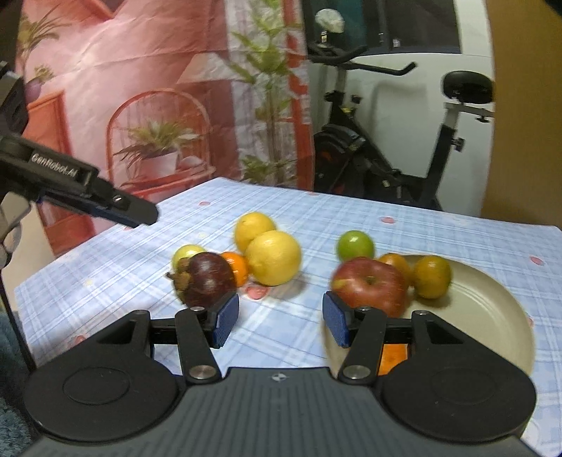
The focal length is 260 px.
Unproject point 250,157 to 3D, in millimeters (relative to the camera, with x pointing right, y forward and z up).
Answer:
(-118, 1080, 317)

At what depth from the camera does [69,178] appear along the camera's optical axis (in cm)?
12.1

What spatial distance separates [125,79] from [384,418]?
1016mm

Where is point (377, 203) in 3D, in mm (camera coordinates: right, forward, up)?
(187, 470, 54)

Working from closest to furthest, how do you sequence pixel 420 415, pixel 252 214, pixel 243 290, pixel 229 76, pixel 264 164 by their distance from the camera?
pixel 420 415 → pixel 243 290 → pixel 252 214 → pixel 229 76 → pixel 264 164

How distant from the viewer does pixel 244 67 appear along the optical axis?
906mm

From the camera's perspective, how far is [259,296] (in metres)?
0.262

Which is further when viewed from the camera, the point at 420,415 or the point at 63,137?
the point at 63,137

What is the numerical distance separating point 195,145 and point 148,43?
0.454m

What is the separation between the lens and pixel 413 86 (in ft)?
3.330

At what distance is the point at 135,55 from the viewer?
0.660m

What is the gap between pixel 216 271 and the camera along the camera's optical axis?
21.6 cm

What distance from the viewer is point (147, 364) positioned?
5.5 centimetres

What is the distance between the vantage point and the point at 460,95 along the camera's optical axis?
626mm

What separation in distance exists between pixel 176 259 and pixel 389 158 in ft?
4.349

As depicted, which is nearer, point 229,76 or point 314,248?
point 314,248

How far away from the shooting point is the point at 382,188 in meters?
1.083

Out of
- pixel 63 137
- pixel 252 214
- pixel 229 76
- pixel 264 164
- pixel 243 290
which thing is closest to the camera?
pixel 243 290

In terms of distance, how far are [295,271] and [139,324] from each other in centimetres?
19.6

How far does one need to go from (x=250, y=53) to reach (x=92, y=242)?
36.56 inches

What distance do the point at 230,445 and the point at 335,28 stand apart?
1845mm

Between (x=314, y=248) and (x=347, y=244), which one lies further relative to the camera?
(x=314, y=248)

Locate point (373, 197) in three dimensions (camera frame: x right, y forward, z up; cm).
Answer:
(44.7, 117.4, 16.2)
